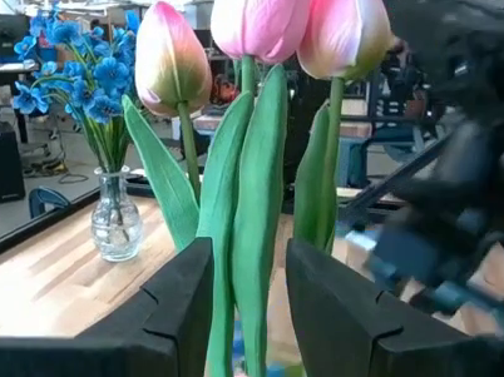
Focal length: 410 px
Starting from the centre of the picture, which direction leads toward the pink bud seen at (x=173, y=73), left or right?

left

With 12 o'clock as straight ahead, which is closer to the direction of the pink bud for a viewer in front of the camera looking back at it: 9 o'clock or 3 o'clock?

3 o'clock

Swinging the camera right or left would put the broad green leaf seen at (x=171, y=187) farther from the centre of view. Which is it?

right

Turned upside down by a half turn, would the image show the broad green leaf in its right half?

yes

